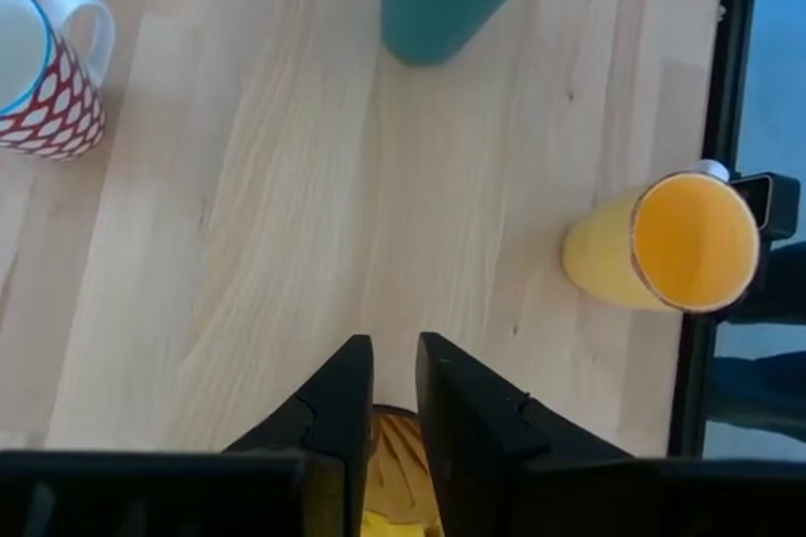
Q: If you nudge a selection box from the dark green cup at column 435, row 19 to the mug at column 662, row 253 on this image using arrow keys, do you press right or left?
A: Right
Q: Which way should the wrist shift in the image, left or right, to go from hovering above the dark green cup at column 435, row 19 to hovering above the mug at column 662, row 253?
A: Right
